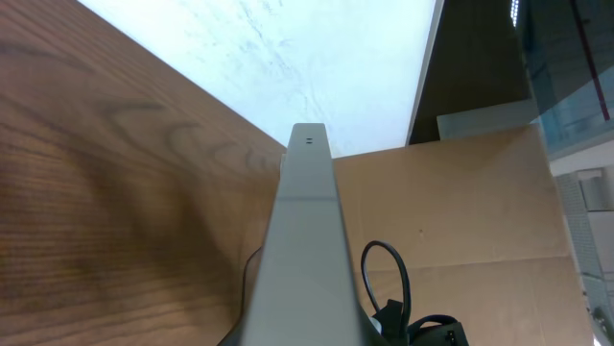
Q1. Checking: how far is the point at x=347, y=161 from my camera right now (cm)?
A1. Looks like 117.2 cm.

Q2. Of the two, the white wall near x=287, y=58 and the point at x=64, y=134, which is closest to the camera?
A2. The point at x=64, y=134.

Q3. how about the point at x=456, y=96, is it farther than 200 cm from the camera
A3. Nope

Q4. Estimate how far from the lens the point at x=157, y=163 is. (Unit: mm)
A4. Close to 389 mm.

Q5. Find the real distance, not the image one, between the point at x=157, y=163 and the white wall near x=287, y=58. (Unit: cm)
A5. Straight line: 23.5 cm.

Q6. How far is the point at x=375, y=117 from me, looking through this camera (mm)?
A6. I'd say 773 mm.

